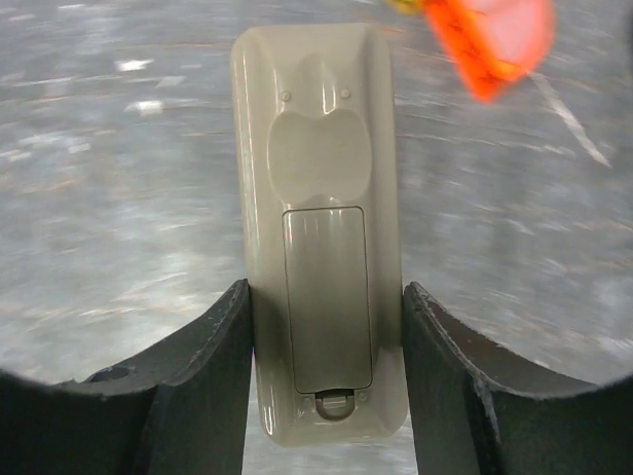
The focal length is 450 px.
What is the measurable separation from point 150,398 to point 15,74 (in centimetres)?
25.2

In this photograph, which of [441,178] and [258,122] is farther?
[441,178]

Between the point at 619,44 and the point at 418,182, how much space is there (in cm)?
13.3

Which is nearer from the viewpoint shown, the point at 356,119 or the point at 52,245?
the point at 356,119

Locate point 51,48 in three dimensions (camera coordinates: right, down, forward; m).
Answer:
(-0.140, -0.100, 0.240)

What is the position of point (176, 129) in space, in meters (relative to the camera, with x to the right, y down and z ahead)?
(-0.073, -0.057, 0.235)

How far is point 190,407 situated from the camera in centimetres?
7.1

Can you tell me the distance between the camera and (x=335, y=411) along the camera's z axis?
0.137 m

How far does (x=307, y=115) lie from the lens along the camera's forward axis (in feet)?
0.421

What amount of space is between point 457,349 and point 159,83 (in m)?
0.213

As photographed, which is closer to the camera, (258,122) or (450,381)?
(450,381)

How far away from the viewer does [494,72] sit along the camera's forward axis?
0.666ft

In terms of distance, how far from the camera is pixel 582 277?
8.79 inches

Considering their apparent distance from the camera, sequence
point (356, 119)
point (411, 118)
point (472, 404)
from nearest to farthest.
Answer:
1. point (472, 404)
2. point (356, 119)
3. point (411, 118)

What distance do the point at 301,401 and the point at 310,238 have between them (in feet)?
0.167

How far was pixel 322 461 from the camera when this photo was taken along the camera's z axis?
0.726ft

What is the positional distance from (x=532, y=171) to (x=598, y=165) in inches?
1.40

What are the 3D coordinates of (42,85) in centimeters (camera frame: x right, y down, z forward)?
(-14.4, -8.0, 23.9)

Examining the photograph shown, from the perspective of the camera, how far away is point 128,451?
5.6 cm

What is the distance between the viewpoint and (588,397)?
41mm

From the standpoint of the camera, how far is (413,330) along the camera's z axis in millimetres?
115

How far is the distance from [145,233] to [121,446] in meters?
0.191

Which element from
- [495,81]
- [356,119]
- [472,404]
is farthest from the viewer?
[495,81]
